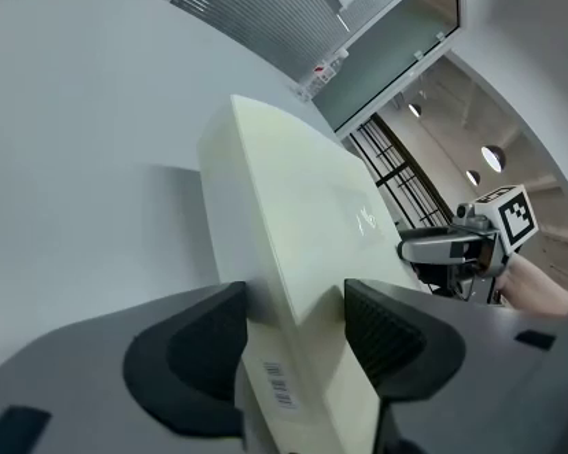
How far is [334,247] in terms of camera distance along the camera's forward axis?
12.2cm

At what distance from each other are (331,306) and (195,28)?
64.0 cm

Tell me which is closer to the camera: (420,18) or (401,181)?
(420,18)

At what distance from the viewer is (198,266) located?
147 millimetres

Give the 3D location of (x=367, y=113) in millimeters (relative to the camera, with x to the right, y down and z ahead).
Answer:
(899, -1206, 1888)

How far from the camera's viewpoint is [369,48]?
148.4 cm

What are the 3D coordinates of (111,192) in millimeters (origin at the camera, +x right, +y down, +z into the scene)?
(-119, -18, 120)

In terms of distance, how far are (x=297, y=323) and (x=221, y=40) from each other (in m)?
0.676

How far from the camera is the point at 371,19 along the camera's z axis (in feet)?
2.969

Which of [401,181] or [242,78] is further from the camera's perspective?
[401,181]

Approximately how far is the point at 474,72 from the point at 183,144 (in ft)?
9.237

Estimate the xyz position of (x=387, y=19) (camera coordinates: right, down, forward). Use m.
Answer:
(0.956, -1.873, 1.165)

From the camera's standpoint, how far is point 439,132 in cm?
310.4

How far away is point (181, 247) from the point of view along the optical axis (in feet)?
0.473

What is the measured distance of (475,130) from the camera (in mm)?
2608

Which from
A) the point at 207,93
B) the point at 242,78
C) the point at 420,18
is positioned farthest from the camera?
the point at 420,18

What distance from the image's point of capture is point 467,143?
2904mm

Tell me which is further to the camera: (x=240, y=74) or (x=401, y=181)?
(x=401, y=181)

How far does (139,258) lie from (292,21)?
1.416 meters

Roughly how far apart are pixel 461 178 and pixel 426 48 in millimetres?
3283

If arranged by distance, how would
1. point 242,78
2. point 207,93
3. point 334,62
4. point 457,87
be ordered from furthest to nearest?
point 457,87
point 334,62
point 242,78
point 207,93

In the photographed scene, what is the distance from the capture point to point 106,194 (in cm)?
11.7

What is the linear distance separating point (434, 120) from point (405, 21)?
2647 millimetres
